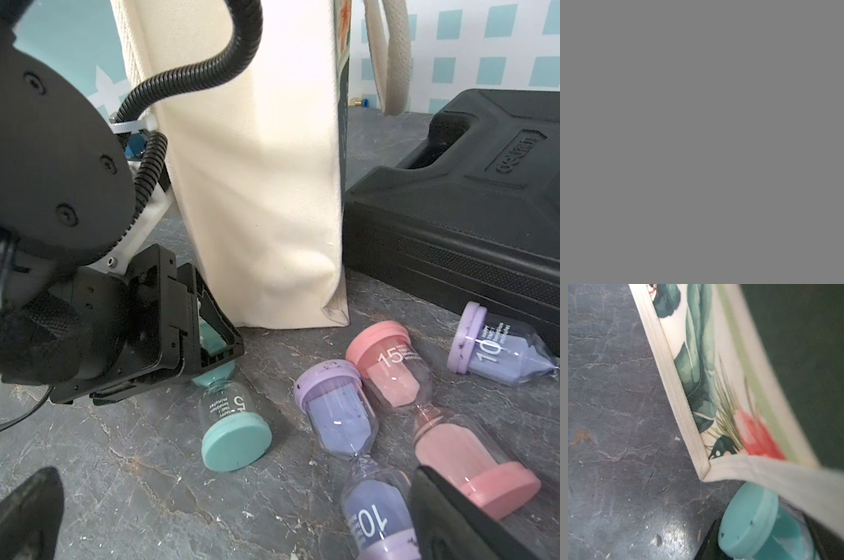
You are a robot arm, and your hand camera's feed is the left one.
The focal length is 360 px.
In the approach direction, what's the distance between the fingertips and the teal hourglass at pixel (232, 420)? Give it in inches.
3.6 inches
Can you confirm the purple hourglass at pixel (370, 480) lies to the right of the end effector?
yep
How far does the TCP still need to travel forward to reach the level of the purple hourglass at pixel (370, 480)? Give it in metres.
0.056 metres
